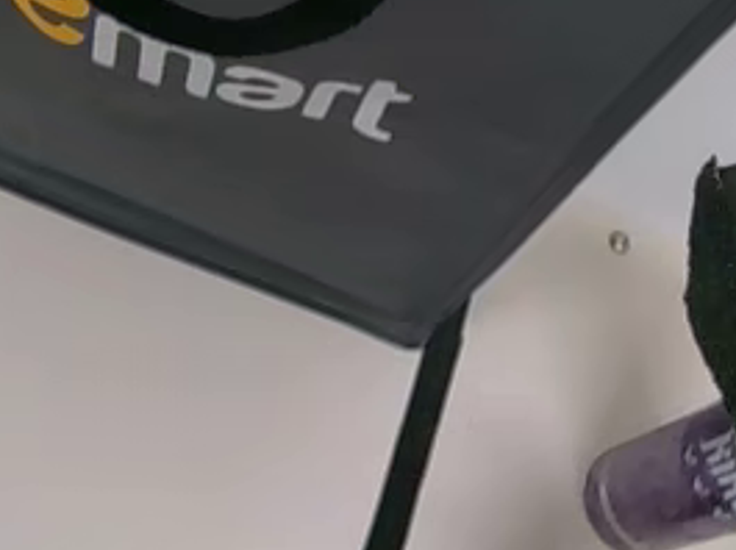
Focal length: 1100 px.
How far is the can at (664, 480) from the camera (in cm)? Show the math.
True size: about 5.1 cm
Opposite edges: (645, 435), (692, 542)
Size in pixels = sqrt((692 - 645)^2 + (542 - 435)^2) = 117 px
Depth = focal length * true size / size in pixels = 1100 * 5.1 / 117 = 47.9 cm
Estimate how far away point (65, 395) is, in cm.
51.0
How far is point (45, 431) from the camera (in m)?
0.500
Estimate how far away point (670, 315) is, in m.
0.635
